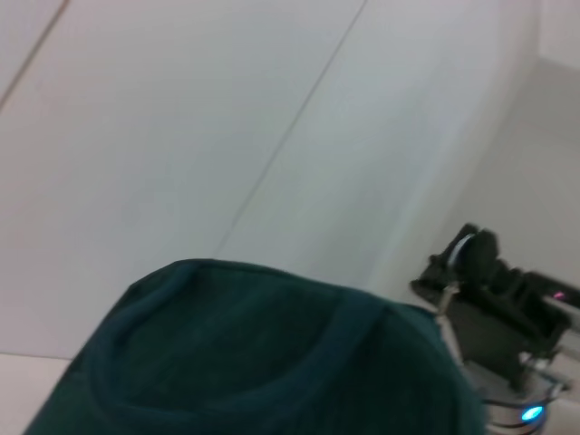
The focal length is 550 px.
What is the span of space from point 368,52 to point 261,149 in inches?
8.74

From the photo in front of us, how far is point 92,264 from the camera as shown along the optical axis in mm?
575

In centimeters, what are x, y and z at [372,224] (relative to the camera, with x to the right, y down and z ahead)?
(17.9, 0.9, 112.6)

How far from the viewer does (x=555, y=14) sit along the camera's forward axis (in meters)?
1.32

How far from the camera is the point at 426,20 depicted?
34.05 inches

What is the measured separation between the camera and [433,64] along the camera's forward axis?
96.7cm

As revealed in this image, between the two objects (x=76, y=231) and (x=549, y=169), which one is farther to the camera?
(x=549, y=169)

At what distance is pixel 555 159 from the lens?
59.32 inches

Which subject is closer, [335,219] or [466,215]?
[335,219]

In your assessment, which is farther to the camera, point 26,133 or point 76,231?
point 76,231

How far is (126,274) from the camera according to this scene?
24.56 inches

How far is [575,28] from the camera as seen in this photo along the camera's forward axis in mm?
1342

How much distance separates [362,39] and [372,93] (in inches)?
4.55

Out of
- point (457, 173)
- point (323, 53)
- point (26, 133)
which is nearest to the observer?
point (26, 133)

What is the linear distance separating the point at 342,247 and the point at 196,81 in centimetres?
58.3

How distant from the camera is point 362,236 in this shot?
1.12 metres

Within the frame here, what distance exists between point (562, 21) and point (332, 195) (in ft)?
2.76

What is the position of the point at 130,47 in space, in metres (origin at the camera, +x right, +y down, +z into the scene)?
(-0.132, -0.148, 0.478)

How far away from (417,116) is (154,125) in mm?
619

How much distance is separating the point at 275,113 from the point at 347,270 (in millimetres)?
545

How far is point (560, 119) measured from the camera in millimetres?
1511

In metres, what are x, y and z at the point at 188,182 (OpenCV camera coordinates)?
(-0.109, -0.042, 0.624)

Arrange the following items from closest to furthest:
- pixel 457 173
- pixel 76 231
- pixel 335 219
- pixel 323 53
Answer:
pixel 76 231, pixel 323 53, pixel 335 219, pixel 457 173
